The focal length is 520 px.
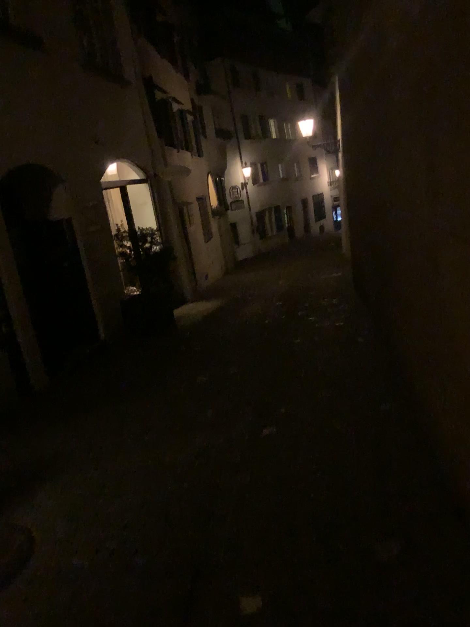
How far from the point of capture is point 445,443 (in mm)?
2502

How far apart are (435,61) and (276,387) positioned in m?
3.06

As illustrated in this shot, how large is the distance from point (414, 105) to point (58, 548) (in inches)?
109

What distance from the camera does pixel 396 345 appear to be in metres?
4.28

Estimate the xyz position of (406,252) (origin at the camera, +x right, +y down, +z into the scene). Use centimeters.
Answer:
(98, -31, 294)

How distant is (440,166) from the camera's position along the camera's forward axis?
6.93 feet

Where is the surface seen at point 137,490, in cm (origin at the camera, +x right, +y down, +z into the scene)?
(-57, 108, 307)

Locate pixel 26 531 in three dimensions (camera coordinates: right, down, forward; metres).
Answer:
(-1.11, 1.21, 2.80)

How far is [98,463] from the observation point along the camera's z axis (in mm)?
3477

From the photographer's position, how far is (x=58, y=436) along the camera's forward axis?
13.1 ft

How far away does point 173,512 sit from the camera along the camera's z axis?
110 inches

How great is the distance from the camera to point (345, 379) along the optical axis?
439cm

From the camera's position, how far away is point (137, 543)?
2.56 m

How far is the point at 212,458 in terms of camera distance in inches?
132
